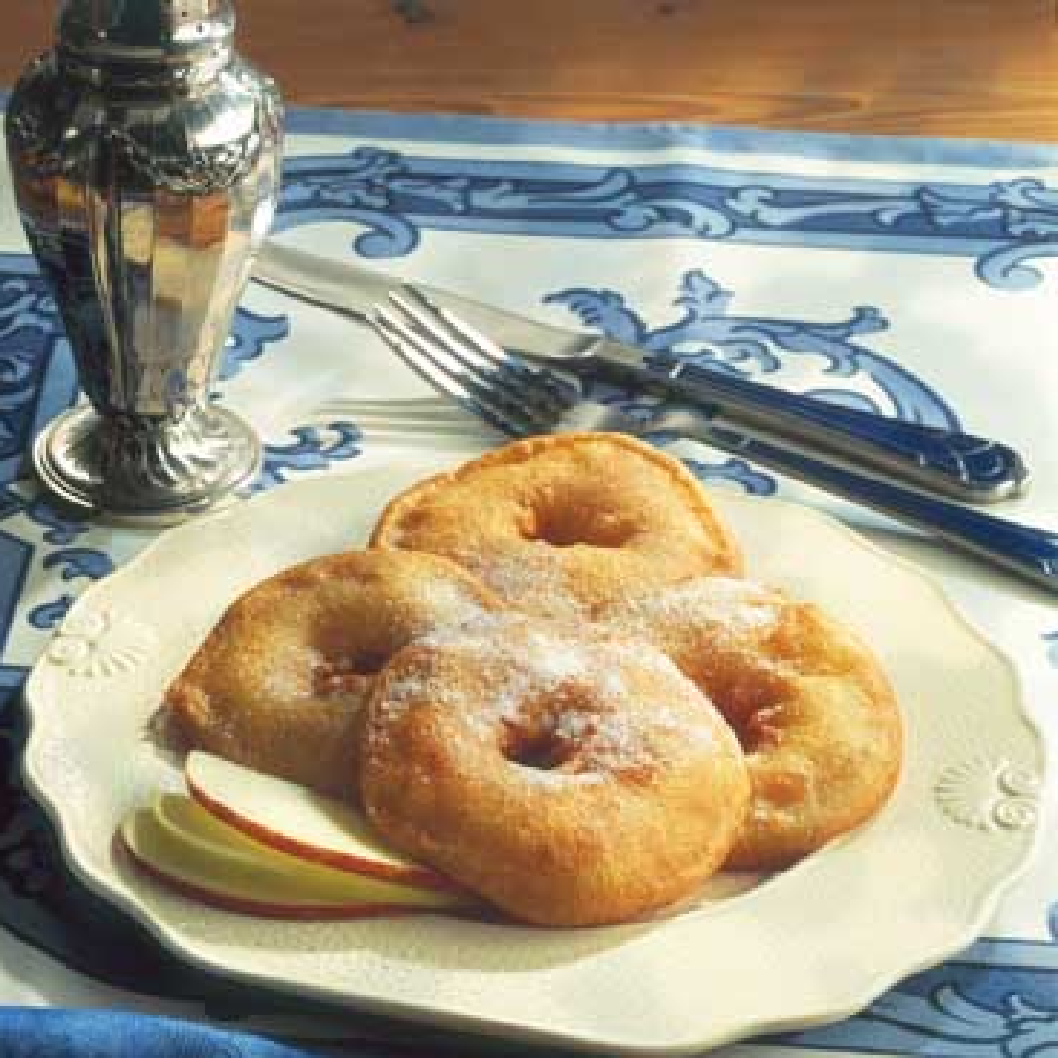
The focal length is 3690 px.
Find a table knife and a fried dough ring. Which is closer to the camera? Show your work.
Table knife: pixel (687, 387), depth ≈ 105.3 cm
Fried dough ring: pixel (552, 771), depth ≈ 86.7 cm
Depths: 86.7 < 105.3
Closer to the camera: fried dough ring
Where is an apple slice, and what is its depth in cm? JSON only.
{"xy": [255, 869], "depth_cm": 86.3}
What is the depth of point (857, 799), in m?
0.876
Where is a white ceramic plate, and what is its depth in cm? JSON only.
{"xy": [572, 972], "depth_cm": 84.7}
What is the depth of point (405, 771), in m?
0.862
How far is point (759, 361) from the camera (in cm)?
108.5
